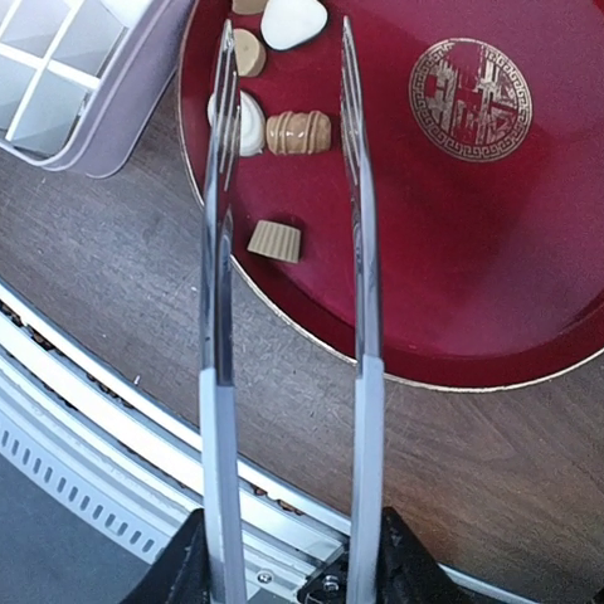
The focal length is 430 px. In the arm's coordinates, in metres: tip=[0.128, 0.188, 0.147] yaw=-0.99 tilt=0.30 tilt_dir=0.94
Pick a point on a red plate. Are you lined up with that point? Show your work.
Red plate: pixel (525, 122)
Where the gripper would land: (319, 363)
Offset right in the picture ≈ 0.115 m
Offset up in the picture ≈ 0.133 m
Picture right, in the arm's axes = (cos(yaw), sin(yaw)) = (cos(-0.99), sin(-0.99)) = (0.549, -0.836)
Picture up, in the arm's axes = (-sin(yaw), cos(yaw)) = (0.836, 0.549)
Move = offset right × picture right + offset up × picture up = 0.115 × (0.549, -0.836) + 0.133 × (0.836, 0.549) = (0.174, -0.023) m
Goal = tip + move = (0.128, 0.188) + (0.174, -0.023) = (0.302, 0.165) m
Distance to move = √(0.174² + (-0.023)²) = 0.176 m
Lined up (within 0.02 m)? 0.176 ≥ 0.02, so no
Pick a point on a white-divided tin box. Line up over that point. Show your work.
White-divided tin box: pixel (61, 81)
Where the gripper would land: (319, 363)
Offset right in the picture ≈ -0.128 m
Offset up in the picture ≈ 0.156 m
Picture right, in the arm's axes = (cos(yaw), sin(yaw)) = (cos(-0.99), sin(-0.99)) = (0.549, -0.836)
Picture up, in the arm's axes = (-sin(yaw), cos(yaw)) = (0.836, 0.549)
Move = offset right × picture right + offset up × picture up = -0.128 × (0.549, -0.836) + 0.156 × (0.836, 0.549) = (0.060, 0.193) m
Goal = tip + move = (0.128, 0.188) + (0.060, 0.193) = (0.188, 0.381) m
Distance to move = √(0.060² + 0.193²) = 0.202 m
Lined up to begin with (within 0.02 m)? 0.202 ≥ 0.02, so no
